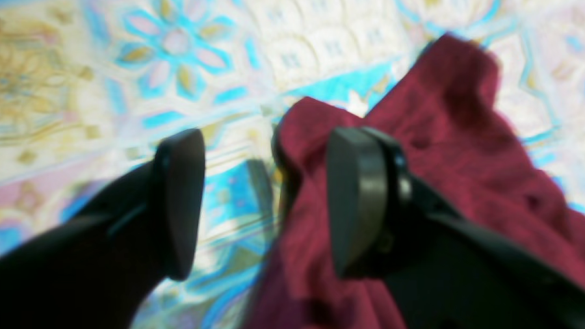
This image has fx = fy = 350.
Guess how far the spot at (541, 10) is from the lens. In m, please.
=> 0.24 m
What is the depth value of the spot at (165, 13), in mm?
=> 191 mm
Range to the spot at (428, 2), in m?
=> 0.22 m
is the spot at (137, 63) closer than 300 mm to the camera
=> yes
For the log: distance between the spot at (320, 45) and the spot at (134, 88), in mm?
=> 104 mm
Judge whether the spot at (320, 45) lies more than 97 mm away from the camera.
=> yes
